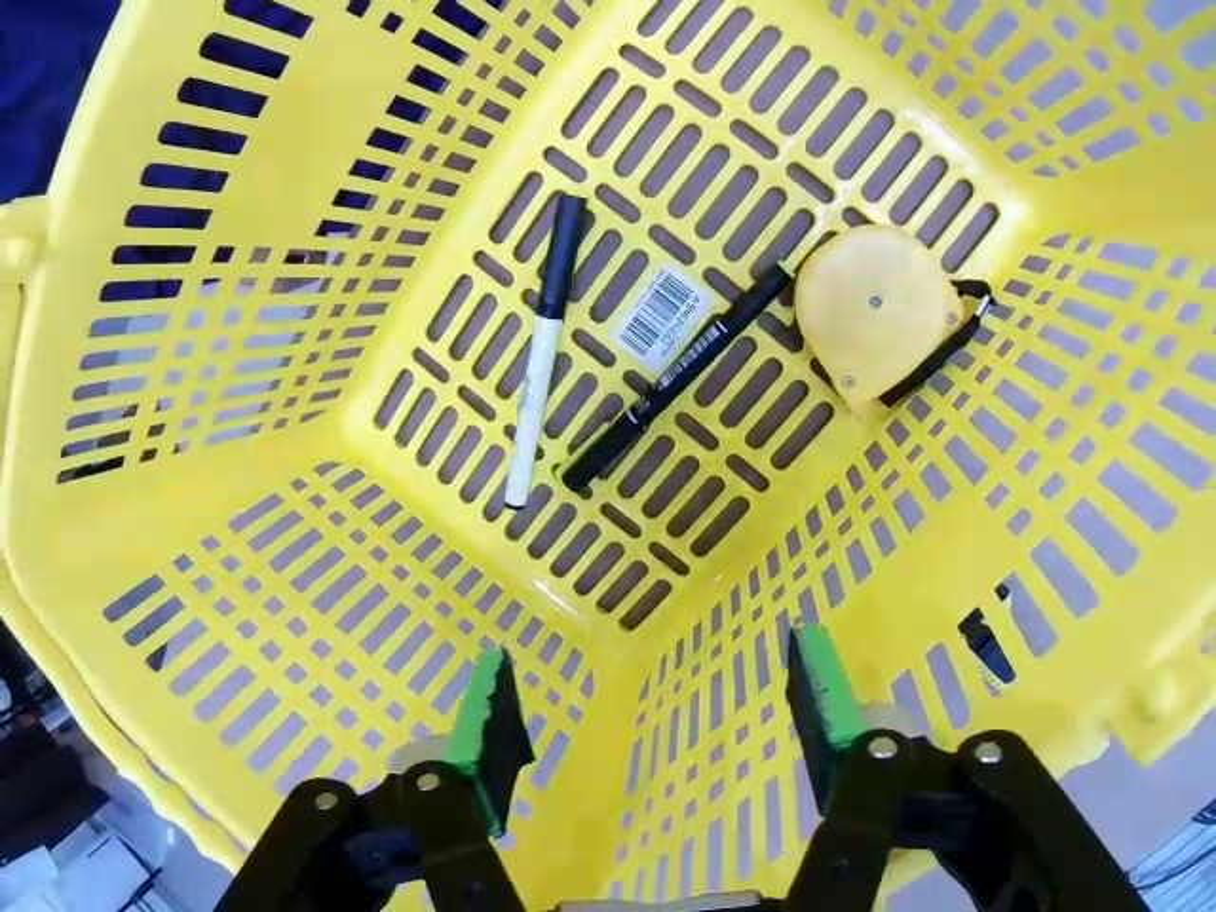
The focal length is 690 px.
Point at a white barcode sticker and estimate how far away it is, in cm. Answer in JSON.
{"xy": [664, 314], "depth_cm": 27.2}
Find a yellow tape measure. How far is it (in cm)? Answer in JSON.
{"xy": [874, 314], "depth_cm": 22.9}
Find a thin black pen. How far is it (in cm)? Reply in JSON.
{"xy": [675, 377], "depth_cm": 26.9}
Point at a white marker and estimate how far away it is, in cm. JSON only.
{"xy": [536, 346], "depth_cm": 27.9}
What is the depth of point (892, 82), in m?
0.221
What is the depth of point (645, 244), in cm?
26.6
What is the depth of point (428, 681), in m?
0.254
